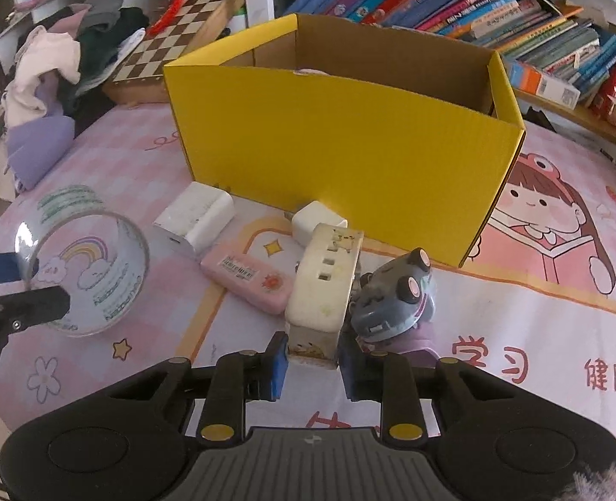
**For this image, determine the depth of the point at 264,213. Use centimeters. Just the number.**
25.1

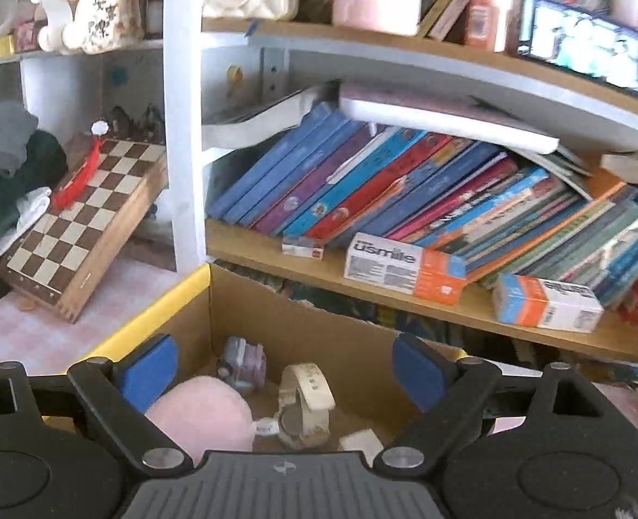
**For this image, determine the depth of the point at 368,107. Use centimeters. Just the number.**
33.0

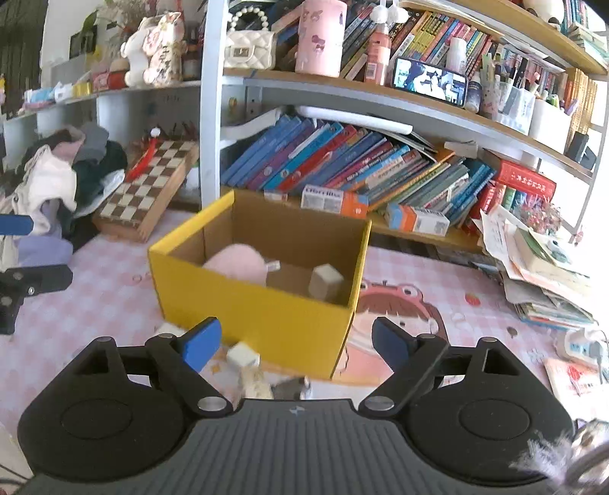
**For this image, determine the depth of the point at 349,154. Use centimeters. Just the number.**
58.8

